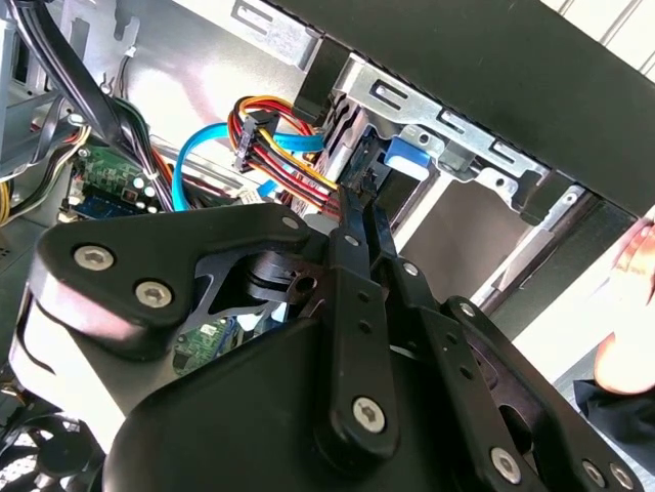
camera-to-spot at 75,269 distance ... 0.068 m
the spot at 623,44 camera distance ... 0.275 m
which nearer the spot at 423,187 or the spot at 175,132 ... The spot at 423,187
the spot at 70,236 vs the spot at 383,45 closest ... The spot at 70,236
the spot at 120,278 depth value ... 0.070 m
